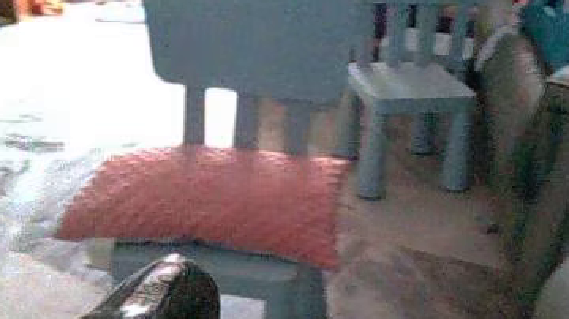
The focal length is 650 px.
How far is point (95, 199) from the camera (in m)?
0.986
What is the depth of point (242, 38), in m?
1.063
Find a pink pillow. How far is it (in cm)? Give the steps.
Position in the image: (252, 201)
Endpoints: (86, 186), (335, 213)
Apparent size = √((335 − 86)² + (213 − 186)²) = 250 px
Real size ≈ 39.3 cm
Depth = focal length × real size / apparent size = 650 × 39.3 / 250 = 102.2 cm
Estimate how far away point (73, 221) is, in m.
0.971
